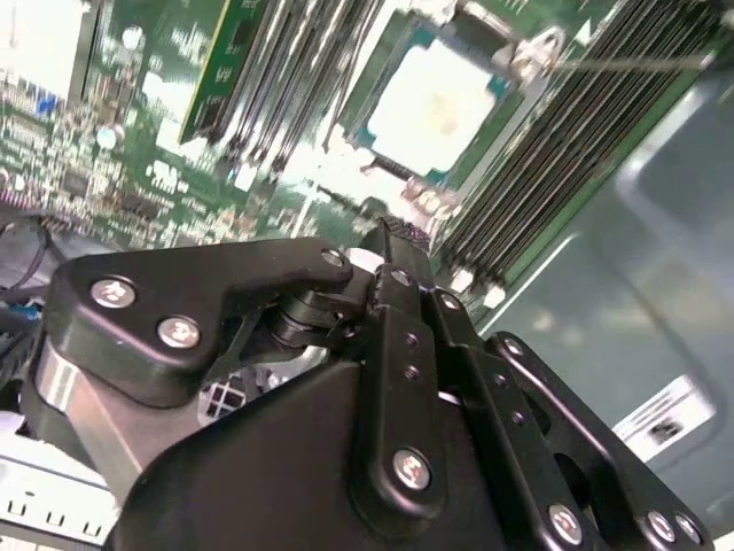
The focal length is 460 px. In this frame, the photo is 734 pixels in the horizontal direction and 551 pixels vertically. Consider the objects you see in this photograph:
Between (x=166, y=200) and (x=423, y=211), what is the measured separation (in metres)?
0.127

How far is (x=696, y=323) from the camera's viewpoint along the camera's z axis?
0.147 m

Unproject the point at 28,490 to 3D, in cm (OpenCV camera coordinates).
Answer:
(-16.7, 10.8, 22.3)

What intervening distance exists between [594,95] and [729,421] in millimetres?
135

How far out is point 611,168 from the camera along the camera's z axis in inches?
8.27

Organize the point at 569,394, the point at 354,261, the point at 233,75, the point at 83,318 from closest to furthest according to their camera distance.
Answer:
the point at 83,318, the point at 569,394, the point at 354,261, the point at 233,75

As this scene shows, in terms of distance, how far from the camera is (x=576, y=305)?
0.658 ft

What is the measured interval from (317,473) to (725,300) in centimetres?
14.6

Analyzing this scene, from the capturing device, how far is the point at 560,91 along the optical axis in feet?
0.631

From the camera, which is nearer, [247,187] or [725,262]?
[725,262]

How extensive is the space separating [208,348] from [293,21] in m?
0.155

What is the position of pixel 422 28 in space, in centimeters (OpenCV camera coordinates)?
(2.3, -9.6, 17.7)

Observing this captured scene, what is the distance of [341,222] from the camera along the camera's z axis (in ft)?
0.752

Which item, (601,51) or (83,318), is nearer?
(83,318)

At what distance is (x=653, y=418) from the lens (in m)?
0.147

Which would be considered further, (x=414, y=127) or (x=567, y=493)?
(x=414, y=127)

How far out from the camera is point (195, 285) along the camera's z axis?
8.0 cm

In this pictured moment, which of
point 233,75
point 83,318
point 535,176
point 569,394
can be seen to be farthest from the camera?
point 535,176

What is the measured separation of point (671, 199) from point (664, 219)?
0.035ft

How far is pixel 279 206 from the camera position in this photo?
22.5 centimetres

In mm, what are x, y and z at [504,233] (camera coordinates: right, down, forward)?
(69, -20, 227)

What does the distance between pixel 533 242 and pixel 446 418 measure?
0.167m

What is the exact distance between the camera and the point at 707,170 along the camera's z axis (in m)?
0.172
